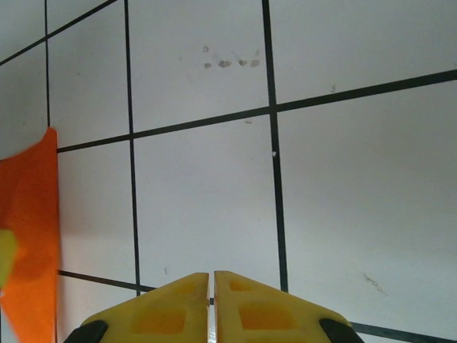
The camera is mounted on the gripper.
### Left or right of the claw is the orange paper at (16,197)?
left

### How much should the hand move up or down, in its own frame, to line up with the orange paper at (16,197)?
6.5 centimetres down

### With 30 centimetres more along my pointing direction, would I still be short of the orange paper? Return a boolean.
false

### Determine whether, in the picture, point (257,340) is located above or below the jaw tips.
below

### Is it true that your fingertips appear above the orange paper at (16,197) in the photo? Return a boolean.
false

